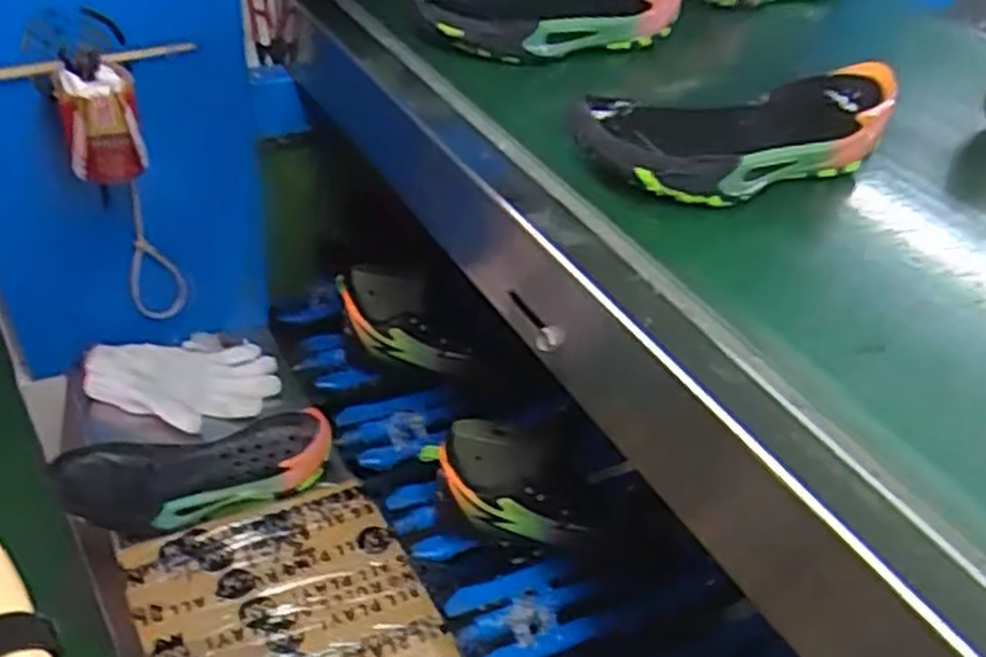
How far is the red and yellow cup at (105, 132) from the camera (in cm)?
75.4
